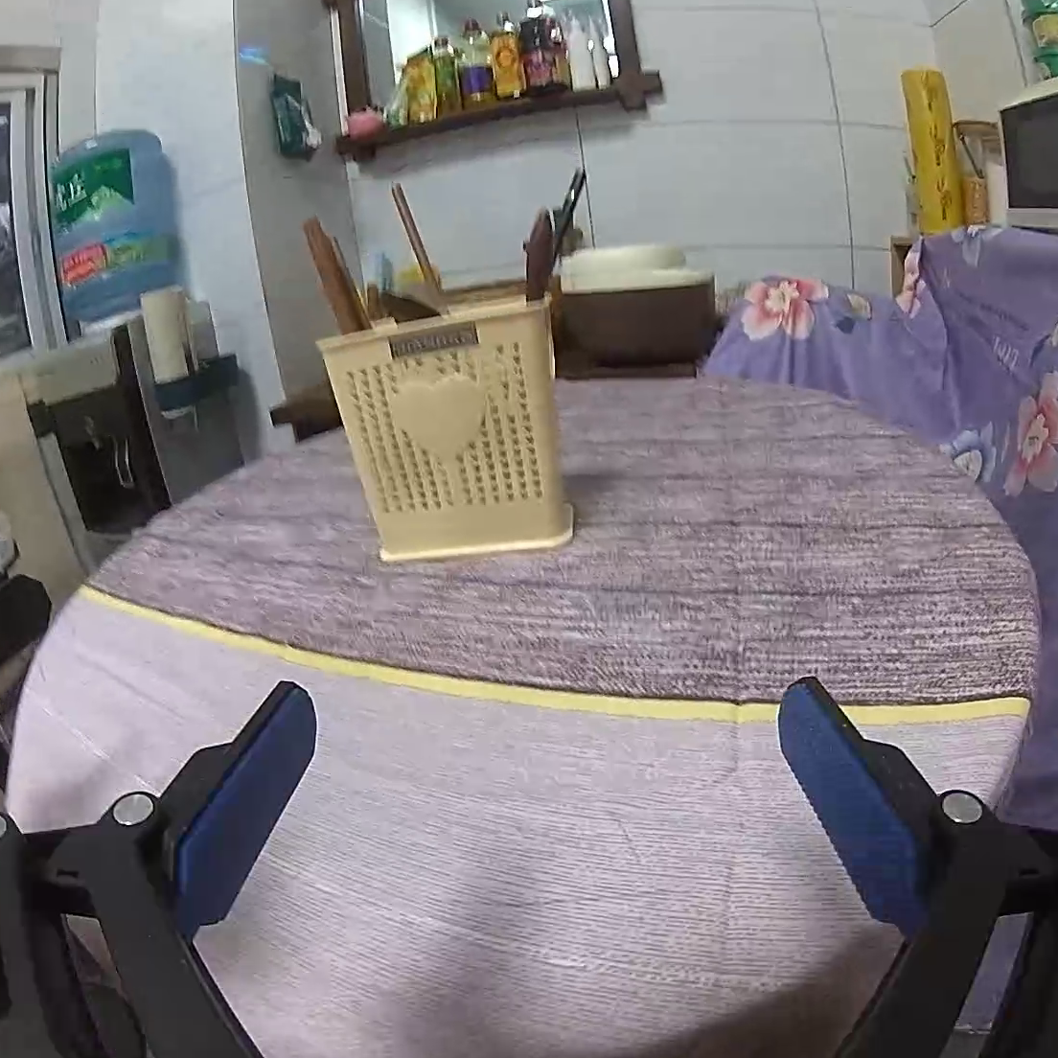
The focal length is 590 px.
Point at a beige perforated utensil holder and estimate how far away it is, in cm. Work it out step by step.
Pixel: (447, 407)
Edge pixels: (352, 453), (557, 419)
Size in the image = √((557 - 352)² + (453 - 419)²) = 208 px
True size ≈ 13.1 cm
Depth = focal length · true size / size in the image = 590 · 13.1 / 208 = 37.2 cm
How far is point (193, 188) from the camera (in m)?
0.927
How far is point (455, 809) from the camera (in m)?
0.202
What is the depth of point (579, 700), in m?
0.250
